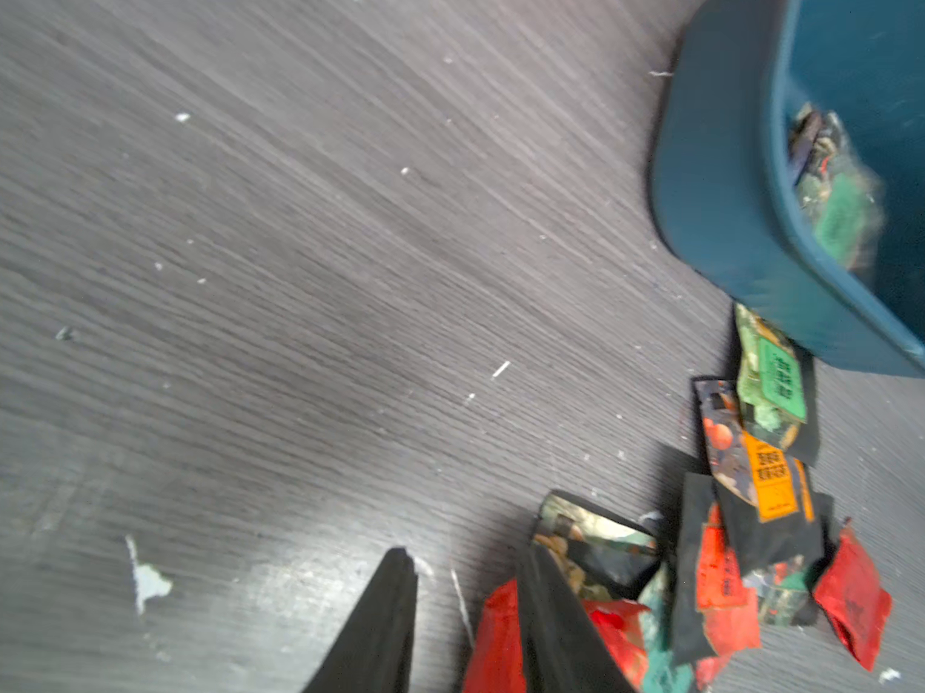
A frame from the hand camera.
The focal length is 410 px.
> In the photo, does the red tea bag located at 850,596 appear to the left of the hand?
No
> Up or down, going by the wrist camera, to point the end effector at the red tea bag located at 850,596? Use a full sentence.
To point right at the red tea bag located at 850,596, the image-frame shift for the gripper is down.
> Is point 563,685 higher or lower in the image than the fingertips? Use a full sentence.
Point 563,685 is lower in the image.
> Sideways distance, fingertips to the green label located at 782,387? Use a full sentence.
To line the gripper up with the green label located at 782,387, it needs to move 0.191 m right.
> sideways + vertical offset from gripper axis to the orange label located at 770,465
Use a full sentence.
Aligning the claw with the orange label located at 770,465 in the end effector's frame takes 0.169 m right and 0.064 m down.
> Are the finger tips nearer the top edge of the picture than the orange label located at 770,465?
No.
